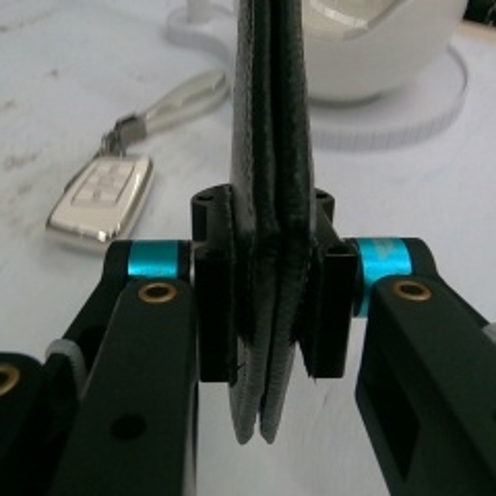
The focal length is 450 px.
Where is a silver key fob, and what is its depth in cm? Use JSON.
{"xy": [100, 207], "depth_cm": 22.9}
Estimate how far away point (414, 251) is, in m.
0.087
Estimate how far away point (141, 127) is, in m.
0.288
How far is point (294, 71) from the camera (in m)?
0.077
